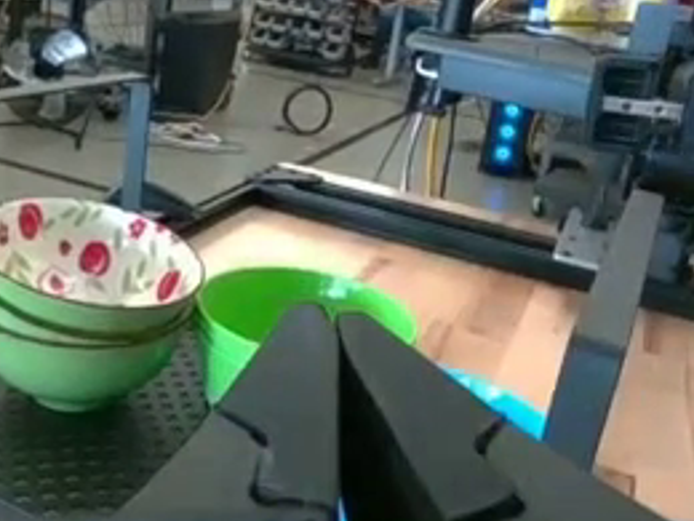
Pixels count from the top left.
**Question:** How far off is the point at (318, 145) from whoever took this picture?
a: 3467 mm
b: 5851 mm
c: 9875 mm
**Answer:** a

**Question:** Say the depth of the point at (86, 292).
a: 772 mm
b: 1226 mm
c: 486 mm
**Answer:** c

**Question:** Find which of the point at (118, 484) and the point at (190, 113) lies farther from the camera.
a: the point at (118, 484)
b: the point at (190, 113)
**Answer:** b

